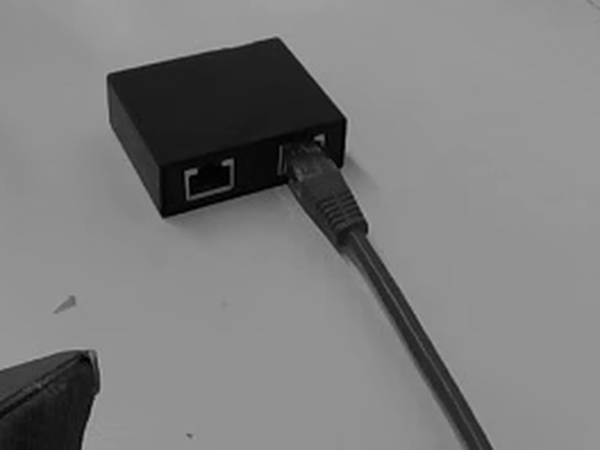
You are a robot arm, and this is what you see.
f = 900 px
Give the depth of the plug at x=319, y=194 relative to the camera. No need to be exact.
Approx. 23 cm.
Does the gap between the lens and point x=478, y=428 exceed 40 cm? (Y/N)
N.
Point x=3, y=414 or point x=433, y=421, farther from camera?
Point x=433, y=421.
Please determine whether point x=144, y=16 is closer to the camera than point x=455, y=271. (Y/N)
N.
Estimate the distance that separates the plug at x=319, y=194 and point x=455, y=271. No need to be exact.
Approx. 4 cm.
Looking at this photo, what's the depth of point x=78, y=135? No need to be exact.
Approx. 26 cm.
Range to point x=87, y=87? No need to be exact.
Approx. 27 cm.
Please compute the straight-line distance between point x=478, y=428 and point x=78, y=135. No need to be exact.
Approx. 14 cm.
